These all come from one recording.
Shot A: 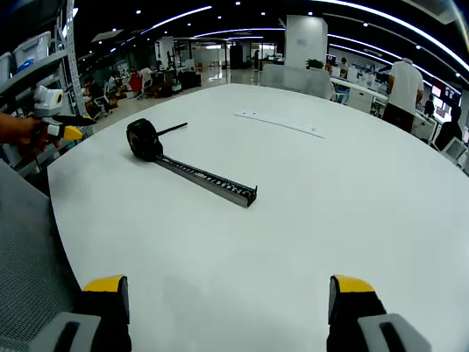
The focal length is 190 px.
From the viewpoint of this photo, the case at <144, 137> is 348 mm away.
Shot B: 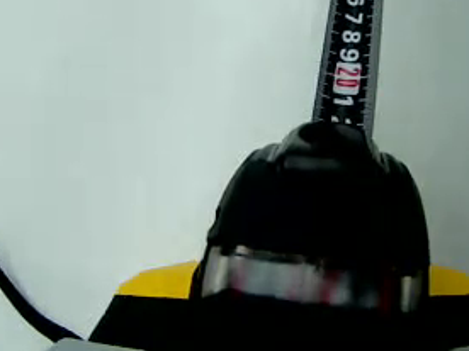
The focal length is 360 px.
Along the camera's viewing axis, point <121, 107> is 159 mm out.
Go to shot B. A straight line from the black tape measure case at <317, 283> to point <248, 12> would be 139 mm long.
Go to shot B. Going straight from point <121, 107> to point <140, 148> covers 22 mm.
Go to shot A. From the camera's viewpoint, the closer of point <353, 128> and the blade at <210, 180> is the blade at <210, 180>.
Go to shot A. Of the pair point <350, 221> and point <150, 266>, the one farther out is point <350, 221>.
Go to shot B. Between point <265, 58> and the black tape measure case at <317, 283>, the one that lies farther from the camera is point <265, 58>.
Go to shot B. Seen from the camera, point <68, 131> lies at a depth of 161 mm.
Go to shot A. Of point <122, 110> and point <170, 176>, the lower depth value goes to point <170, 176>.
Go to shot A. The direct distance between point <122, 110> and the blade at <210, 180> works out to 4465 mm.
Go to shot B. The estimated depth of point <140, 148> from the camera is 155 mm.
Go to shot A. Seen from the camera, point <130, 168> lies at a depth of 357 mm.
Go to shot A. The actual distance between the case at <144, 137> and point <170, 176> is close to 108 mm.
